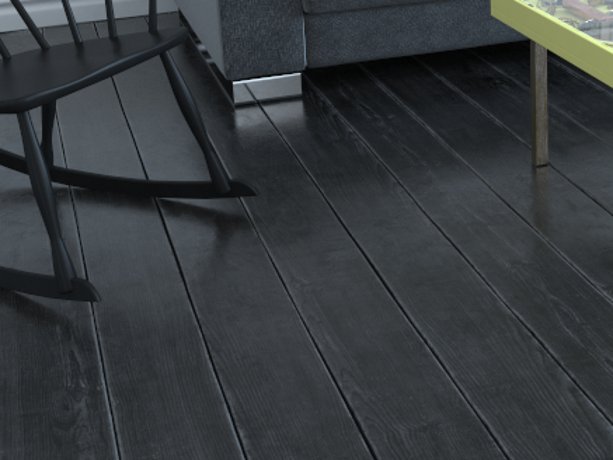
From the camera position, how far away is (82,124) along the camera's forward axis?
3.24 m

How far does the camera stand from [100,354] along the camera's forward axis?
7.16ft

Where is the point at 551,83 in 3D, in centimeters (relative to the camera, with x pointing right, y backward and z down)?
(66, -330, -39)

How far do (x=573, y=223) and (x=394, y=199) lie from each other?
1.27 feet

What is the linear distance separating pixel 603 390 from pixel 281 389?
50cm

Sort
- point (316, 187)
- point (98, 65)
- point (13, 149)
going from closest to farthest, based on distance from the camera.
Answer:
point (98, 65) → point (316, 187) → point (13, 149)

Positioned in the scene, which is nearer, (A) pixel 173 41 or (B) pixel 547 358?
(B) pixel 547 358

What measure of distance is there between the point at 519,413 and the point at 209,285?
0.70 meters

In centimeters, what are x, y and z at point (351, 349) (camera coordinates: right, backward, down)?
(8, -209, 19)

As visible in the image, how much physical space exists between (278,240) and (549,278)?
1.81 feet

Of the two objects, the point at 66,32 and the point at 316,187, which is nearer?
the point at 316,187

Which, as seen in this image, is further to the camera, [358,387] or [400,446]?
[358,387]

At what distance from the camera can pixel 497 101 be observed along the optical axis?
10.4 feet

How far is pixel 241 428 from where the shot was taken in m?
1.91

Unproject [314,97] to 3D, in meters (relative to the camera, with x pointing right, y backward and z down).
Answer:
(0.02, -3.31, -0.36)

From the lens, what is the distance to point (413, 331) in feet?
6.99

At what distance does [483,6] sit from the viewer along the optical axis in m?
3.33

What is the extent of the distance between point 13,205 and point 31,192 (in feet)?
0.23

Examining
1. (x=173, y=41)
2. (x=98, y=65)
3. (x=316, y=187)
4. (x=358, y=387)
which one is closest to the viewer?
(x=358, y=387)

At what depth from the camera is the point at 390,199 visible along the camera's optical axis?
2.65 meters

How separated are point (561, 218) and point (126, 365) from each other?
94cm

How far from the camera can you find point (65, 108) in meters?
3.37

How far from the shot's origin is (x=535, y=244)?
7.88 feet
